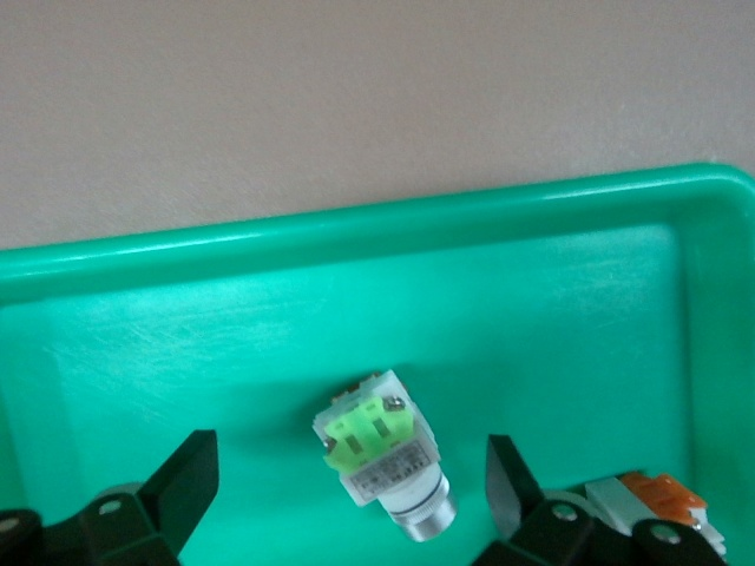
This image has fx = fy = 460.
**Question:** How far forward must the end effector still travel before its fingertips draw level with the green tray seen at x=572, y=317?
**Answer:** 3.7 cm

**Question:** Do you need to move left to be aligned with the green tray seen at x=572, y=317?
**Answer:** No

